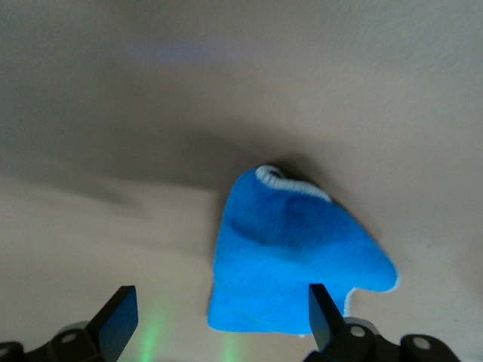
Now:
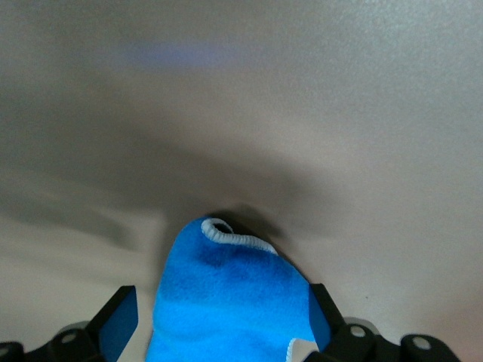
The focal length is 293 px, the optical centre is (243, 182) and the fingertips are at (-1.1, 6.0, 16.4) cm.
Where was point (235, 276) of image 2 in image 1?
[292, 222]
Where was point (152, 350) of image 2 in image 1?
[214, 304]
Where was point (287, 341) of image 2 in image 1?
[346, 291]
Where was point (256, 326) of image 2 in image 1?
[315, 274]
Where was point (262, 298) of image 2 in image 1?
[319, 244]
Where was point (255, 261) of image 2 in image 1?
[310, 207]
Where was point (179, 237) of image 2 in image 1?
[234, 188]
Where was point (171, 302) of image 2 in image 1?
[231, 252]
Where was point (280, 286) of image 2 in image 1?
[337, 232]
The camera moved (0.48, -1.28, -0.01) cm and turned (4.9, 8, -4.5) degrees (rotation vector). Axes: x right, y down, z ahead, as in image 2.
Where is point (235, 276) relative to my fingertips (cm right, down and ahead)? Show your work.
Match in image 1: (292, 222)
Lens distortion: small
With the camera's turn undone = (292, 222) rotated by (-4.9, -8, 4.5) degrees = (247, 249)
Disparity in y = 249 - 276 = -27 px
Pixels from centre = 249 - 182 = 67 px
Depth = (focal length · move down - pixels from centre · move ahead) / disparity = (293 · (-1.28) - 67 · (-0.01)) / (-27) = (-375.04 - (-0.67)) / (-27) = -374.37 / (-27) = 13.9 cm
Right of the camera = (x - centre x) · depth / focal length = (235 - 243) · 13.9 / 293 = -0.4 cm
Down from the camera = (y - centre y) · depth / focal length = (276 - 182) · 13.9 / 293 = 4.5 cm
From the fingertips = (right, down, depth) - fingertips = (-0.4, 4.5, 13.9) - (-1.1, 6.0, 16.4) = (0.7, -1.5, -2.5) cm
Between the fingers? maybe
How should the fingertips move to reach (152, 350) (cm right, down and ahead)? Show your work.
Match in image 1: (214, 304)
Lens distortion: small
With the camera's turn undone = (214, 304) rotated by (-4.9, -8, 4.5) degrees = (158, 334)
Disparity in y = 334 - 350 = -16 px
Pixels from centre = 334 - 182 = 152 px
Depth = (focal length · move down - pixels from centre · move ahead) / disparity = (293 · (-1.28) - 152 · (-0.01)) / (-16) = (-375.04 - (-1.52)) / (-16) = -373.52 / (-16) = 23.3 cm
Right of the camera ≈ -7.3 cm
Down from the camera ≈ 13.5 cm
From the fingertips = (right, down, depth) - fingertips = (-7.3, 13.5, 23.3) - (-1.1, 6.0, 16.4) = (-6.2, 7.5, 6.9) cm
Between the fingers? no
